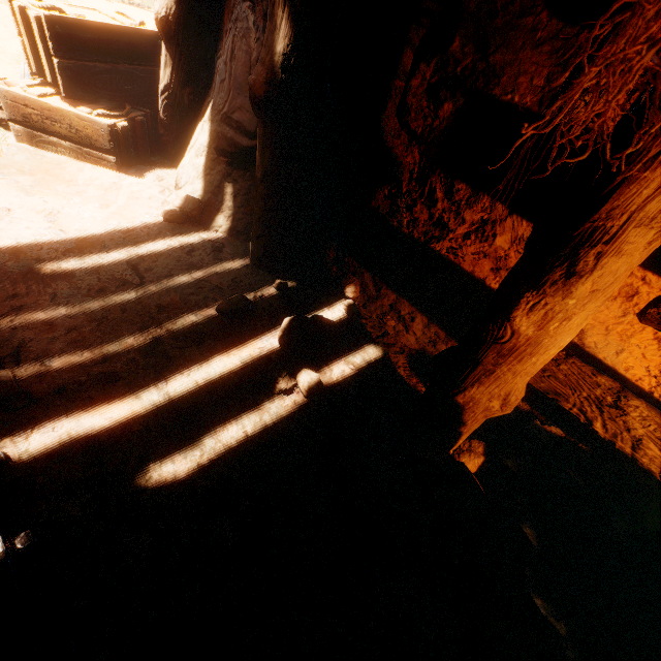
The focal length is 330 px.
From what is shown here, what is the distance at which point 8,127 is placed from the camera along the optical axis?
3.49m

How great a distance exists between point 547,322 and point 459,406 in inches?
25.2

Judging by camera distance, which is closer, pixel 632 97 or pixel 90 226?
pixel 632 97

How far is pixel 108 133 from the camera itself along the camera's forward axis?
306 cm

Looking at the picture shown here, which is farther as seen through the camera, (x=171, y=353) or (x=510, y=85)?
(x=171, y=353)

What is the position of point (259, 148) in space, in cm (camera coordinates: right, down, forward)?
(-49, -125, 227)

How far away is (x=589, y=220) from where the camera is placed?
1.06m

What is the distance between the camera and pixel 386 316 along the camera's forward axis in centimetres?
279

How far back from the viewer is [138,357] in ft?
6.69

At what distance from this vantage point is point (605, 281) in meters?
1.12

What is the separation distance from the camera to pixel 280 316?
8.46 ft

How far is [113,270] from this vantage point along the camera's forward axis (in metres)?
2.45

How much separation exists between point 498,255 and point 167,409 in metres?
2.17

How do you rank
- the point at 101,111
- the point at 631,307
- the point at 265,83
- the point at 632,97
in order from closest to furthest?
1. the point at 632,97
2. the point at 631,307
3. the point at 265,83
4. the point at 101,111

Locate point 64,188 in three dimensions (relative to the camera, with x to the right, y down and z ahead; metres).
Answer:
(-2.36, -1.26, 2.94)

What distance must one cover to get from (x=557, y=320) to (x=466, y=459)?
3.72 feet

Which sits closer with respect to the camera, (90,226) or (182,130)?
(90,226)

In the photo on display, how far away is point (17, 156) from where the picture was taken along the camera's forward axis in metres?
3.11

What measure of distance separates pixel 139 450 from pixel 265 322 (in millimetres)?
1160

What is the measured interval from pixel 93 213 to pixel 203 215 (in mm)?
883

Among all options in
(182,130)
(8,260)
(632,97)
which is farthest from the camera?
(182,130)

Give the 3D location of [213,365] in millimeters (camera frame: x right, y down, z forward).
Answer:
(-756, 223, 2133)

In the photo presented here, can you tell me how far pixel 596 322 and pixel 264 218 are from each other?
231 cm
